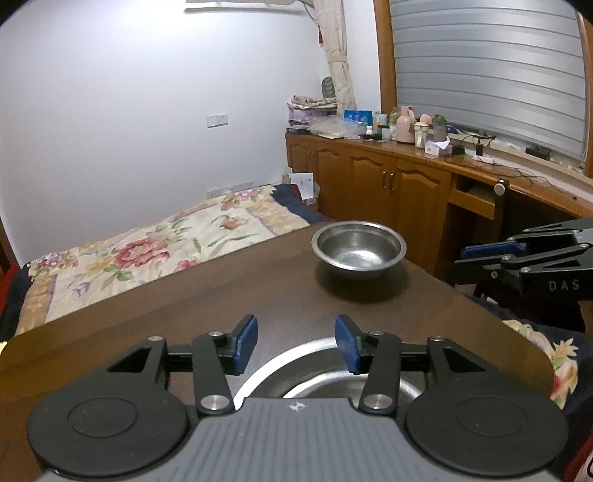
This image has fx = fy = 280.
Of the spot at (x=503, y=108) and the spot at (x=439, y=59), the lower depth value goes to the spot at (x=503, y=108).
Relative to the camera, the small bowl at (x=358, y=249) sits at a depth of 420 millimeters.
The camera is separated from the spot at (x=181, y=200) by 1994 millimeters.
